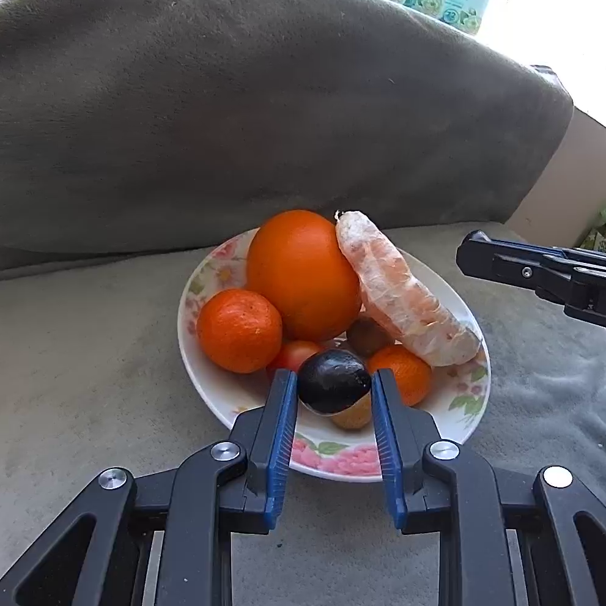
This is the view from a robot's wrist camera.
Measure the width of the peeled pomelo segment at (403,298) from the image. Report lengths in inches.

1.1 inches

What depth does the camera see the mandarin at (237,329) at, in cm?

15.9 centimeters

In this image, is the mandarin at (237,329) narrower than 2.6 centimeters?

No

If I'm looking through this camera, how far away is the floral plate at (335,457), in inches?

6.0 inches

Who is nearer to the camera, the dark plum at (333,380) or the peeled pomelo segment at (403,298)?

The dark plum

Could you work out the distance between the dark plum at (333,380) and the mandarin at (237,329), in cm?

5.9 centimeters

